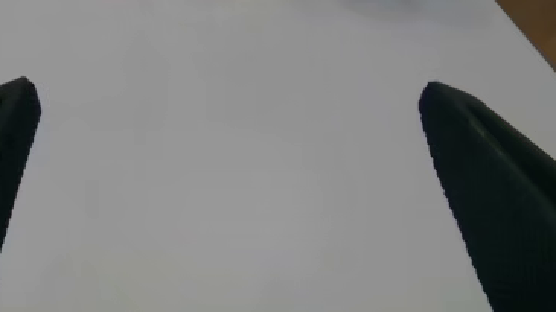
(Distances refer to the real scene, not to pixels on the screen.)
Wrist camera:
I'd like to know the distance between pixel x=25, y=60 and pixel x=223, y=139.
My estimate is 167 mm.
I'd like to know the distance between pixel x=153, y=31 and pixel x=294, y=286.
My estimate is 243 mm.
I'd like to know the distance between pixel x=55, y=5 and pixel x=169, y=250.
My estimate is 269 mm.
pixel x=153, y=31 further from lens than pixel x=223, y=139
Yep.
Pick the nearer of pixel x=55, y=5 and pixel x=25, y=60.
Closer: pixel x=25, y=60
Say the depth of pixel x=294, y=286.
259 mm, roughly.
